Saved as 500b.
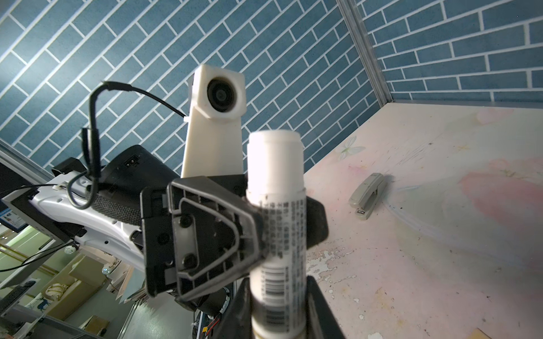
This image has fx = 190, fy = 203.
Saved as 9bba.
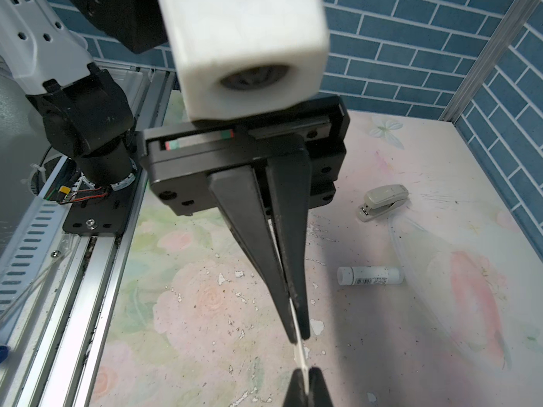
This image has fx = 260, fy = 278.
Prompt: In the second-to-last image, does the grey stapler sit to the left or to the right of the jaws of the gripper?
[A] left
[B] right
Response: B

